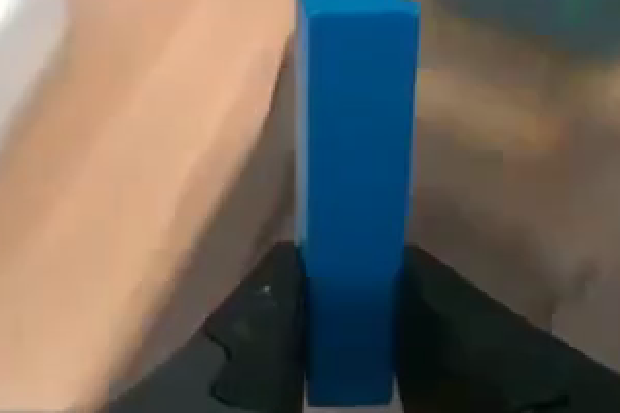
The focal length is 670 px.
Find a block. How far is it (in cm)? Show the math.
Position in the image: (356, 138)
Edges: (298, 191), (409, 191)
Span in pixels = 409 − 298 = 111 px
Actual span ≈ 1.4 cm
Distance = focal length × actual span ÷ span in pixels = 670 × 1.4 ÷ 111 = 8.5 cm
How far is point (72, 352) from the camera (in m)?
0.248
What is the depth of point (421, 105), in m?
0.315
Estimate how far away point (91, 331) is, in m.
0.252
